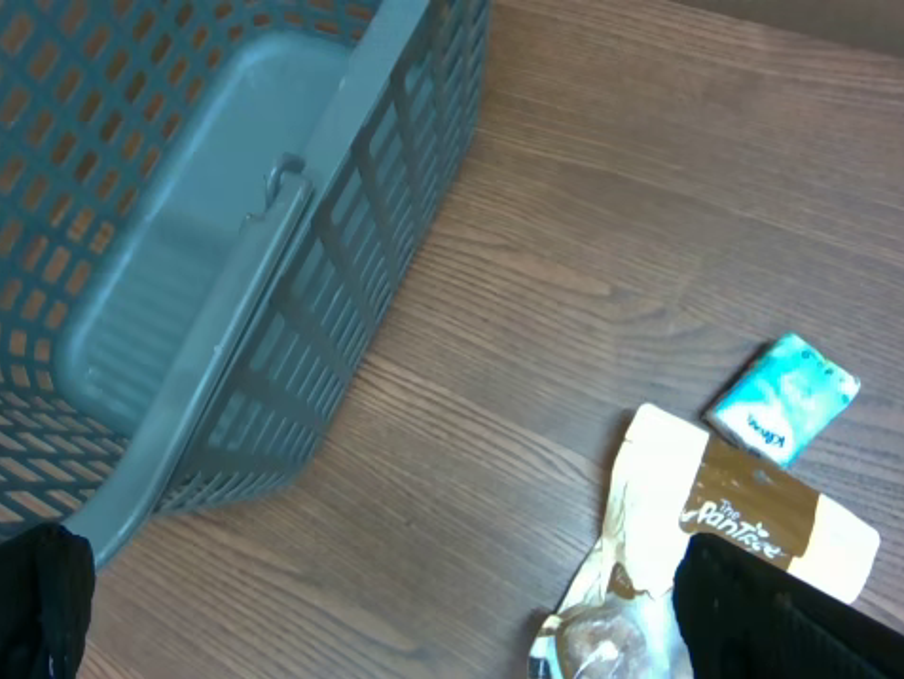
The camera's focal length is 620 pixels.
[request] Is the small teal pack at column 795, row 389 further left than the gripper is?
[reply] no
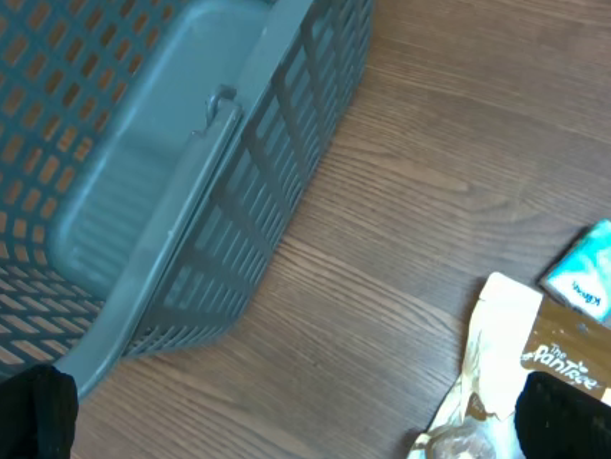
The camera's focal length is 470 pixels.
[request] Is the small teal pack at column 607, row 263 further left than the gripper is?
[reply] no
